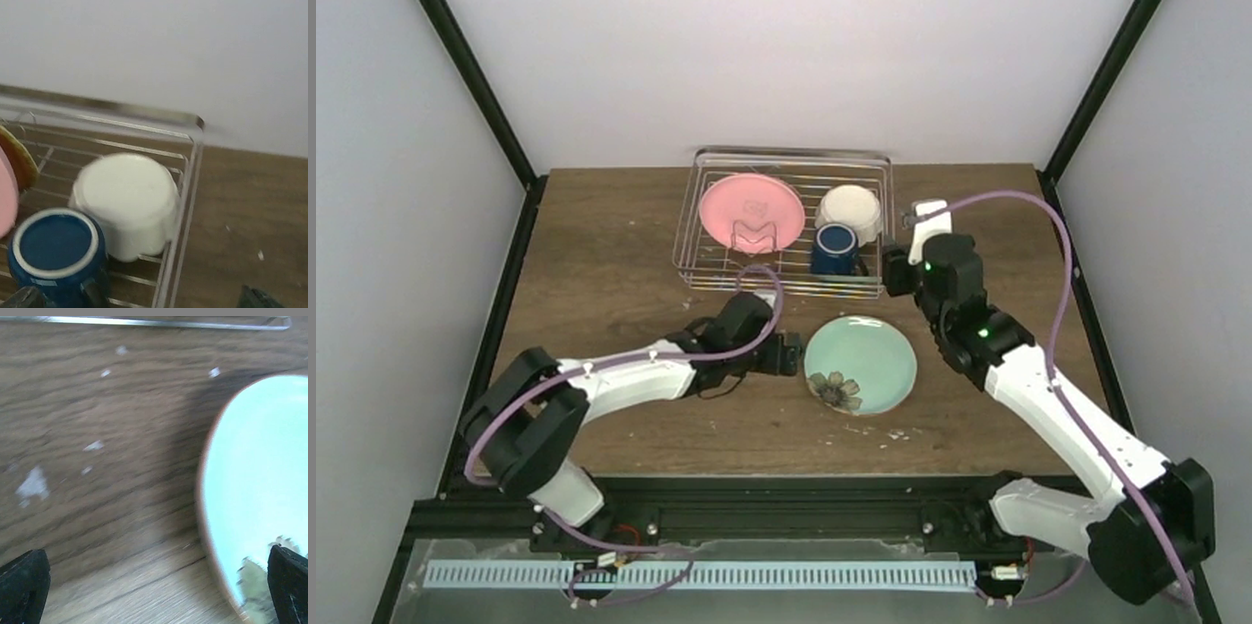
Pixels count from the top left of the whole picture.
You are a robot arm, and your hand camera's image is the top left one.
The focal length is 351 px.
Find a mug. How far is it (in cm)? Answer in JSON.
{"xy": [56, 254], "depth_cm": 28.7}
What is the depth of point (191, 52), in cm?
45.6
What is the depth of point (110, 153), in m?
0.540
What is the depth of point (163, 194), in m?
0.395
